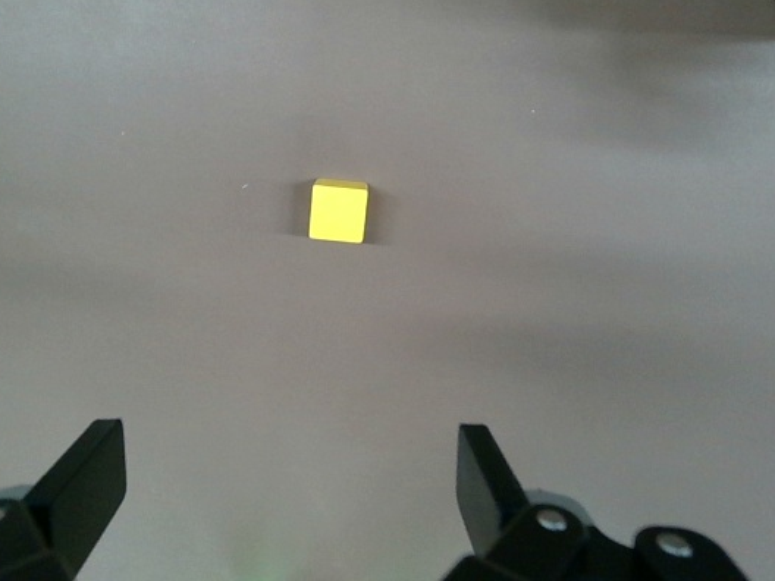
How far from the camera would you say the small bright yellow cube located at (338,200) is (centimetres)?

The small bright yellow cube located at (338,200) sits 51.2 centimetres from the camera.

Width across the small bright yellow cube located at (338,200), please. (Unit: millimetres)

The real-world width of the small bright yellow cube located at (338,200) is close to 49 millimetres.

